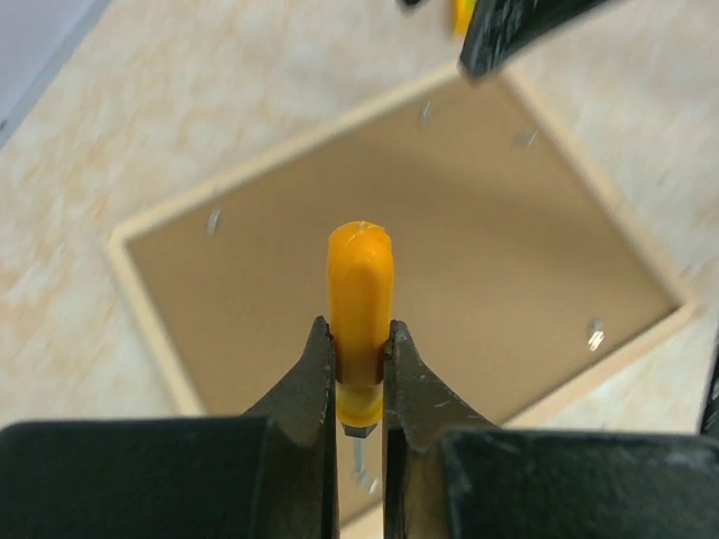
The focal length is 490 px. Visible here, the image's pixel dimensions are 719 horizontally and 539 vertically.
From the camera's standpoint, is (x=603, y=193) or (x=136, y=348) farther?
(x=603, y=193)

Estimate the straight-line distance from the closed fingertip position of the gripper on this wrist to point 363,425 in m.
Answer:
0.029

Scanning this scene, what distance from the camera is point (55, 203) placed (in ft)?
1.536

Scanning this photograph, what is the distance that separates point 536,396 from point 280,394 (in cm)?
37.3

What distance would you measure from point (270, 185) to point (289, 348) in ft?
0.510

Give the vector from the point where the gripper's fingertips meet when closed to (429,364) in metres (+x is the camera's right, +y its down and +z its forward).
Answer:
(0.058, 0.062, 0.266)

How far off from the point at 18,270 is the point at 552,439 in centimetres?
53.2

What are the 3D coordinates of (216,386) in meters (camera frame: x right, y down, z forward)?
(-0.122, 0.100, 0.414)

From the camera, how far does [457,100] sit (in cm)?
49.1

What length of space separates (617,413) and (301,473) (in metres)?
0.430

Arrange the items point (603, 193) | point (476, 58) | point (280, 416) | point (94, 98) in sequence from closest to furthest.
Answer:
1. point (280, 416)
2. point (476, 58)
3. point (603, 193)
4. point (94, 98)

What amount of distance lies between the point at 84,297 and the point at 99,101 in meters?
0.206

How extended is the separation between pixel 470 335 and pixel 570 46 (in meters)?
0.331

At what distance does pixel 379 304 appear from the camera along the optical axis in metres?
0.121

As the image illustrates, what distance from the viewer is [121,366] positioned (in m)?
0.426

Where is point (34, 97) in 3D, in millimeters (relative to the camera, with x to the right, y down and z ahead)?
(-335, -178, 500)

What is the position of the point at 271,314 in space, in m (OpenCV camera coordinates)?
(-0.077, 0.040, 0.428)

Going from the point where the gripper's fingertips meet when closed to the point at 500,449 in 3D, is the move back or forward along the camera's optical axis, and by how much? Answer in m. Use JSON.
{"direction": "back", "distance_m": 0.113}

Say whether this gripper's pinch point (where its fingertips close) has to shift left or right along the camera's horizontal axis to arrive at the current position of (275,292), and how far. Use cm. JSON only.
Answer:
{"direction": "left", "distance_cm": 7.6}

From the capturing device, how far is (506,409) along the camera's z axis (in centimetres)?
40.8

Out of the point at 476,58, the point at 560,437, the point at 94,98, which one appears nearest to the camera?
the point at 560,437

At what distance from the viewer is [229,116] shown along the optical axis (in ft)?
1.611

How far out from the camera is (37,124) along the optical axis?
1.615ft

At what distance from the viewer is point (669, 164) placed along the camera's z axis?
0.470 meters

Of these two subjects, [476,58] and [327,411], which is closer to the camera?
[327,411]

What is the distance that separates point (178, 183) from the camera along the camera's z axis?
472 mm

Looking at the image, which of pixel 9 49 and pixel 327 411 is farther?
pixel 9 49
